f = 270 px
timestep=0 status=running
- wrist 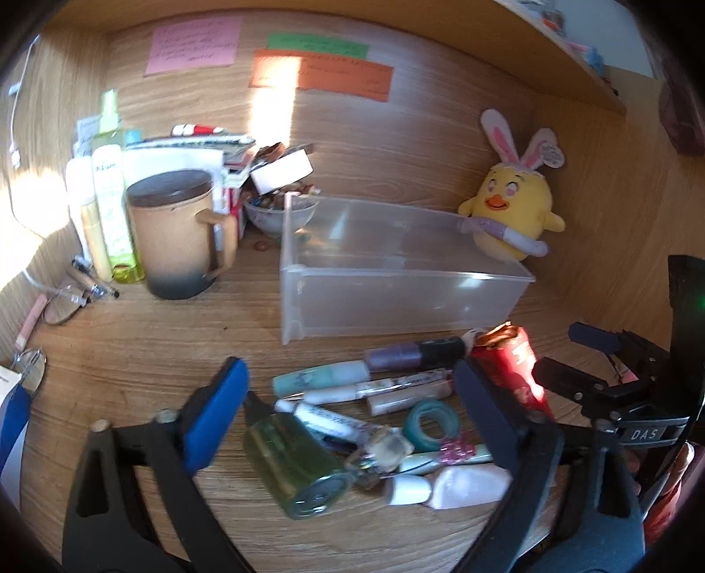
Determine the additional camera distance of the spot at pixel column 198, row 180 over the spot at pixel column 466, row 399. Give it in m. 0.113 meters
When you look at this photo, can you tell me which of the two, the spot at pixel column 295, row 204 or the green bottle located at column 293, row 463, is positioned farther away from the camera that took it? The spot at pixel column 295, row 204
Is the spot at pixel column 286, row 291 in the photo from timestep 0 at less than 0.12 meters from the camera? No
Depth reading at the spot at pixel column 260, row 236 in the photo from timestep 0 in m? 0.362 meters
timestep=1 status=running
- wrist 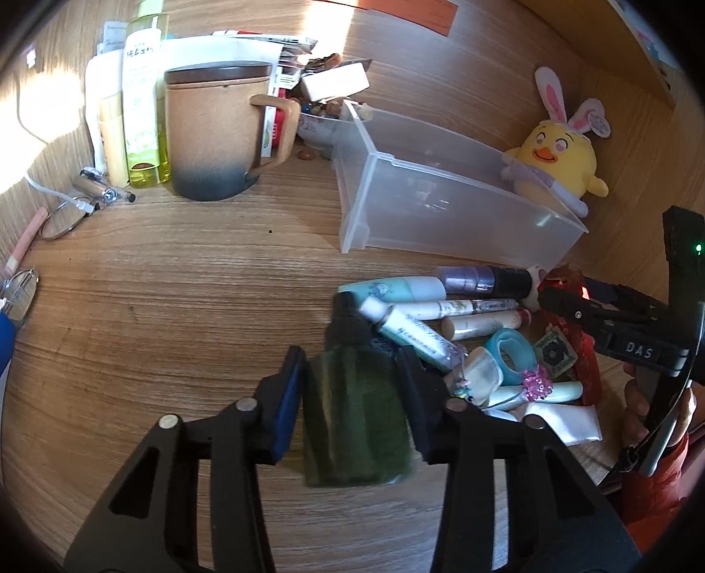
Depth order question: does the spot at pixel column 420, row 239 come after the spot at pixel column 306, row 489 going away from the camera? Yes
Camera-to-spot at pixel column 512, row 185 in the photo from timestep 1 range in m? 0.318 meters
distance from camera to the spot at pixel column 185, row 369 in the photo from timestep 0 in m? 0.179 meters
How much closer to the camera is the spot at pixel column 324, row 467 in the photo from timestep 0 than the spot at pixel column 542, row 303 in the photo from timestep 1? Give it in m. 0.059 meters
